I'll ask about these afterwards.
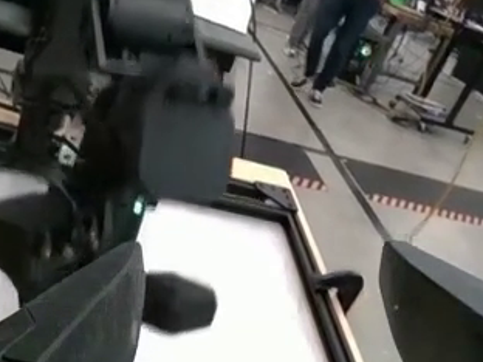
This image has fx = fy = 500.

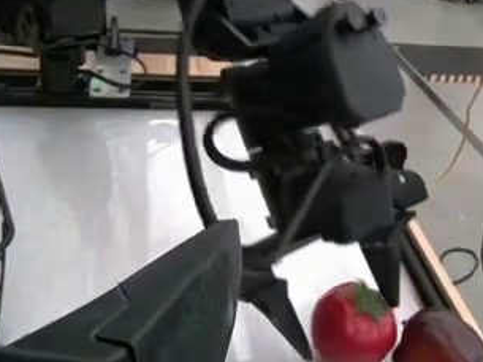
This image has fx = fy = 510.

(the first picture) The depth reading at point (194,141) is 0.28m.
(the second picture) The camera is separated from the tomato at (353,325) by 0.40m.
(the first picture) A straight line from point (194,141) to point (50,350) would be 0.23m long.
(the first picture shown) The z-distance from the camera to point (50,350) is 0.06m.
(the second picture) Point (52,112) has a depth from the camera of 0.70m.
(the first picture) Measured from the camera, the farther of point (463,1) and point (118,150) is point (463,1).
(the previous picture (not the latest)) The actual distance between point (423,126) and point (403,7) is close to 1.20m.
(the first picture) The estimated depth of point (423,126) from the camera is 4.61m.
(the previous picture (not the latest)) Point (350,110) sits 4.37m from the camera.
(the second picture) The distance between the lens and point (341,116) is 0.31m.
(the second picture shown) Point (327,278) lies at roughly 0.51m from the camera.
